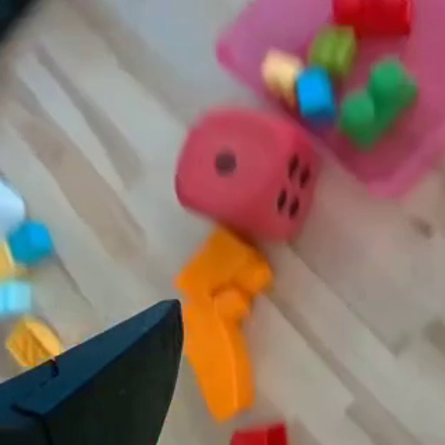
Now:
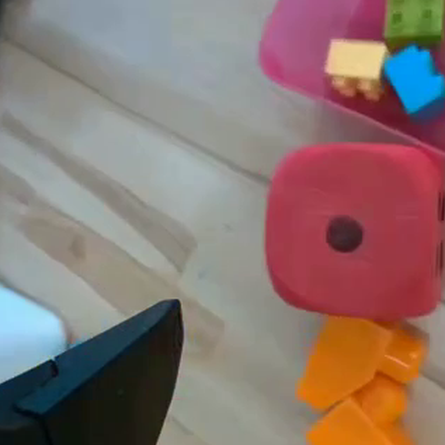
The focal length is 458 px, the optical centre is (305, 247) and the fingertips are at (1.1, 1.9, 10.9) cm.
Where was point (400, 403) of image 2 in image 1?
[244, 310]
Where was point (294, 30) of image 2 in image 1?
[246, 35]
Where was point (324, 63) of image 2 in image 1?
[261, 64]
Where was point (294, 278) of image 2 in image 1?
[188, 184]
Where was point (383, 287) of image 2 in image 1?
[238, 200]
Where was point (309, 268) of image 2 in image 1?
[198, 179]
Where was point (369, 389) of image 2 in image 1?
[224, 291]
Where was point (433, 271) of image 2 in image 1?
[274, 206]
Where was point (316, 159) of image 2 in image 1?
[224, 113]
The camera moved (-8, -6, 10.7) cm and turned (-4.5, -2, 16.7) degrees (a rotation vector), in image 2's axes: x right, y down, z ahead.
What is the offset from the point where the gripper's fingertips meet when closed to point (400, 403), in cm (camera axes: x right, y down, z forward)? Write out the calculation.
Match in image 1: (244, 310)
Lens distortion: small
With the camera's turn undone = (244, 310) rotated by (4.5, 2, -16.7) degrees = (276, 286)
Shift in x = 276 - 400 = -124 px
Pixels from centre = 276 - 305 = -29 px
Depth = (focal length * move right - pixels from centre * move ahead) / shift = (458 * (-8) - (-29) * 10.7) / (-124) = (-3664 - (-310.3)) / (-124) = -3353.7 / (-124) = 27.0 cm
Right of the camera = (x - centre x) * depth / focal length = (400 - 305) * 27.0 / 458 = 5.6 cm
Down from the camera = (y - centre y) * depth / focal length = (403 - 247) * 27.0 / 458 = 9.2 cm
From the fingertips = (right, down, depth) - fingertips = (5.6, 9.2, 27.0) - (1.1, 1.9, 10.9) = (4.5, 7.3, 16.1) cm
Between the fingers? no
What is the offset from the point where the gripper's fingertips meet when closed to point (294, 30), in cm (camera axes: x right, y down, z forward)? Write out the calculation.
Match in image 1: (246, 35)
Lens distortion: small
With the camera's turn undone = (246, 35) rotated by (4.5, 2, -16.7) degrees = (194, 17)
Shift in x = 194 - 294 = -100 px
Pixels from centre = 194 - 305 = -111 px
Depth = (focal length * move right - pixels from centre * move ahead) / shift = (458 * (-8) - (-111) * 10.7) / (-100) = (-3664 - (-1187.7)) / (-100) = -2476.3 / (-100) = 24.8 cm
Right of the camera = (x - centre x) * depth / focal length = (294 - 305) * 24.8 / 458 = -0.6 cm
Down from the camera = (y - centre y) * depth / focal length = (30 - 247) * 24.8 / 458 = -11.8 cm
From the fingertips = (right, down, depth) - fingertips = (-0.6, -11.8, 24.8) - (1.1, 1.9, 10.9) = (-1.7, -13.7, 13.9) cm
Between the fingers? no
